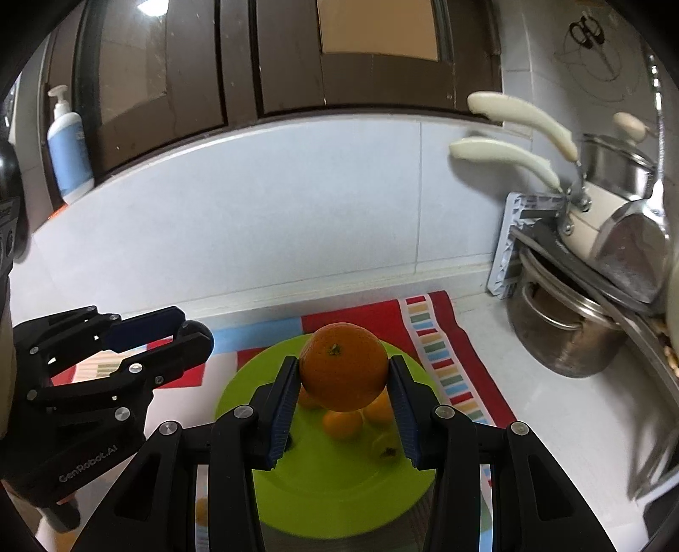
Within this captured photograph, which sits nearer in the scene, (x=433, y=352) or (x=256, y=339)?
(x=433, y=352)

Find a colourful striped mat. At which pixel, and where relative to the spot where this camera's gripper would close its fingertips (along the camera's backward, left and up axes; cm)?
(441,361), offset (-15.2, -11.3, -4.4)

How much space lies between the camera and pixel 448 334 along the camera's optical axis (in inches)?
12.13

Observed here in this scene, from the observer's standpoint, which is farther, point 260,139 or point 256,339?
point 256,339

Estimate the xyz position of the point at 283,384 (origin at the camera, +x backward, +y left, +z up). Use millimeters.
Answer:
(-98, 24, -37)

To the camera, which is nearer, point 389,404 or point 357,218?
point 389,404

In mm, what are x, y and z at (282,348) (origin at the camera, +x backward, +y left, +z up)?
(-292, 71, -65)

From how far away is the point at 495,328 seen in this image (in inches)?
12.37

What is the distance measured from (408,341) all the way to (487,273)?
173 millimetres

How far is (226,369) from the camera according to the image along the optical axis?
0.291 metres

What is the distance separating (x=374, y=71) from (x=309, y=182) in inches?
7.10

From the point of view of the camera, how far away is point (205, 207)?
24.7 centimetres

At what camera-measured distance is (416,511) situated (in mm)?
154

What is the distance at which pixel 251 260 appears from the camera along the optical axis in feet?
0.975

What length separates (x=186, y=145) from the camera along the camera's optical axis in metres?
0.233

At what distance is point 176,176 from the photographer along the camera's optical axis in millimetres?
219

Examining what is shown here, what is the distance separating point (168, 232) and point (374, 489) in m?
0.337

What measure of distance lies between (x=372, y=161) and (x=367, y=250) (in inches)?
4.30

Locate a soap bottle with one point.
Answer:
(70, 149)

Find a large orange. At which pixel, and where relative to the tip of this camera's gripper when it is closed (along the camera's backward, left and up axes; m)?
(343, 367), offset (0.025, 0.001, 0.005)
